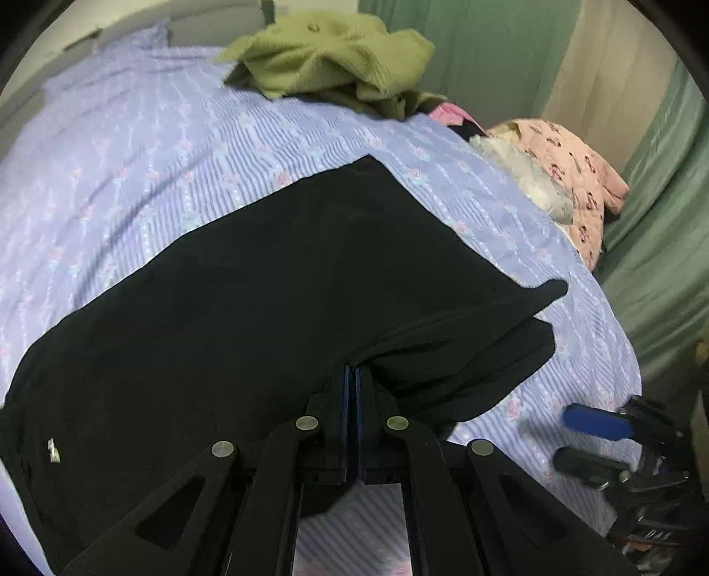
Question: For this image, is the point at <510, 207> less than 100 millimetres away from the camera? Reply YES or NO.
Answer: NO

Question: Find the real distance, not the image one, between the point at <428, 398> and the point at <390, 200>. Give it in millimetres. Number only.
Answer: 190

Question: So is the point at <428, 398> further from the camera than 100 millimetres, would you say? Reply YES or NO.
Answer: YES

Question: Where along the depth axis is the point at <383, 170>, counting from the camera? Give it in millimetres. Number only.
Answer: 277

